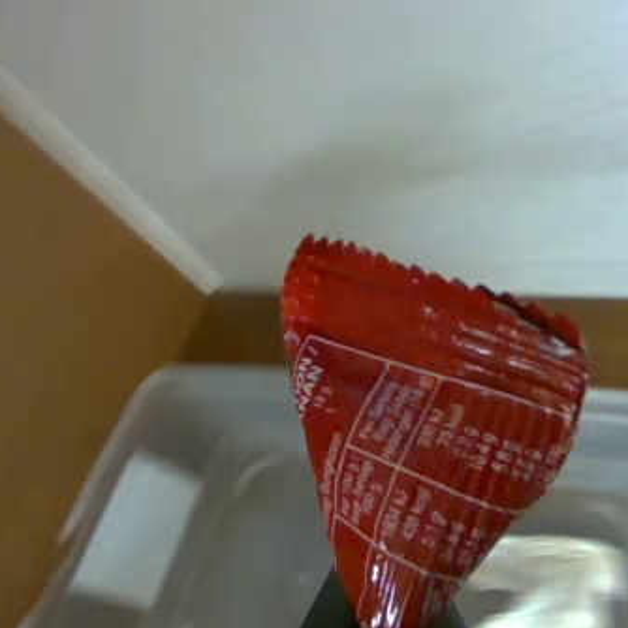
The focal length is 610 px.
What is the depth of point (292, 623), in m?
0.374
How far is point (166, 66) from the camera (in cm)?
34.5
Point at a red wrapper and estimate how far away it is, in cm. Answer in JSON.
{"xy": [437, 365], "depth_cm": 7.7}
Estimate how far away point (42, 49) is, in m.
0.364
